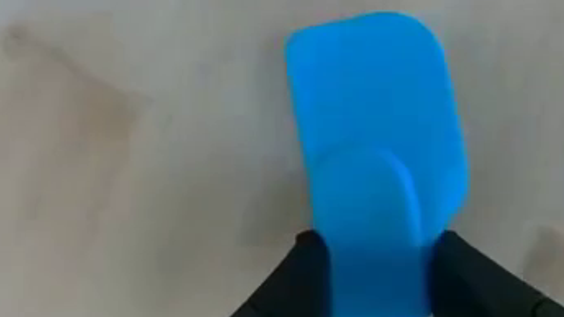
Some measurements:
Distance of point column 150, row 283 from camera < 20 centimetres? Yes
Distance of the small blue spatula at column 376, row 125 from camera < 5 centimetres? No
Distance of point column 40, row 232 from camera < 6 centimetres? No
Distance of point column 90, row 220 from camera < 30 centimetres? Yes
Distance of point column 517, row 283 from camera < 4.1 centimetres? No
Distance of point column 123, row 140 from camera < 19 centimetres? Yes
